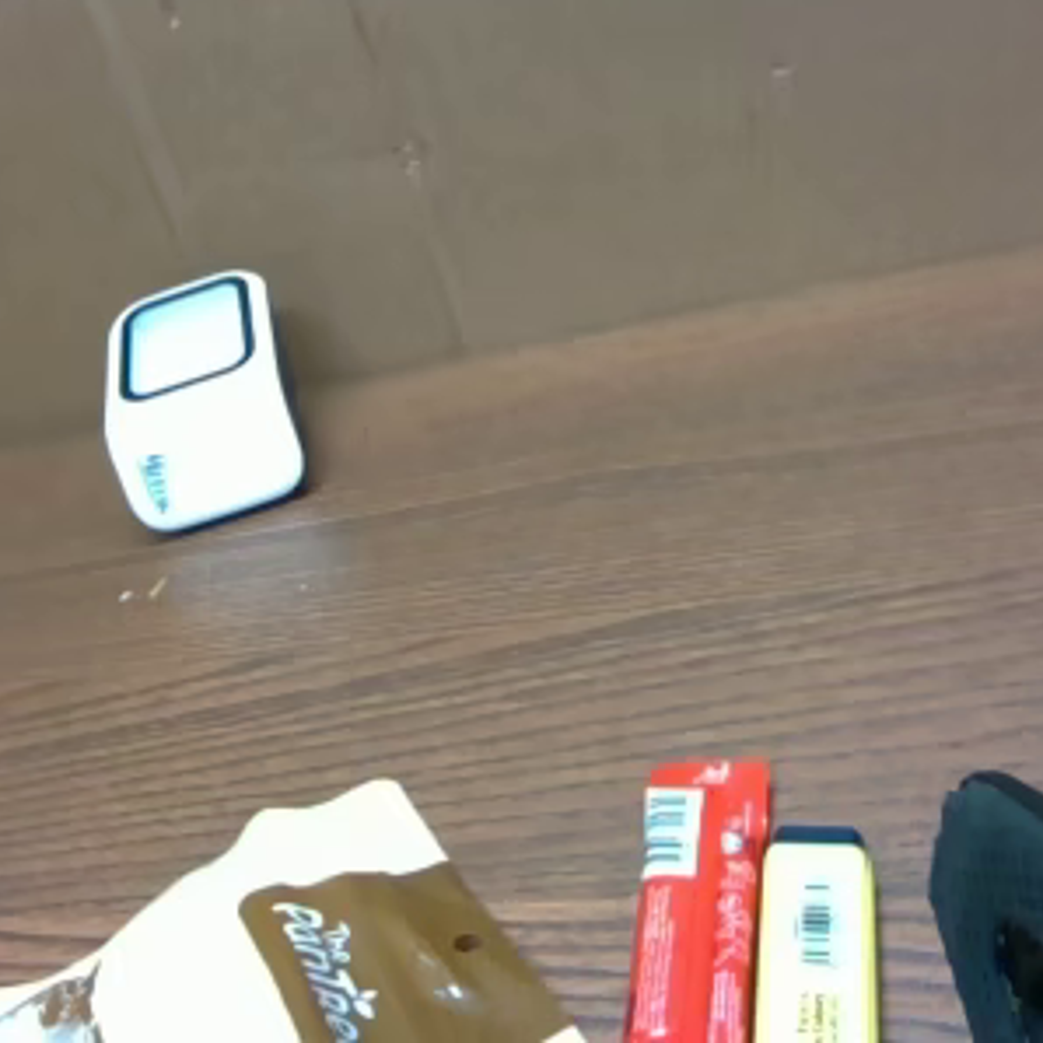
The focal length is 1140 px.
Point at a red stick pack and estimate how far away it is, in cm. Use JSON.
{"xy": [712, 792], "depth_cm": 30.7}
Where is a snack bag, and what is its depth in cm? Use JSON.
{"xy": [323, 939], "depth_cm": 28.7}
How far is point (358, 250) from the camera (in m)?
0.638
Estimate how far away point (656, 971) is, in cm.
26.5
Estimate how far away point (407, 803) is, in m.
0.352
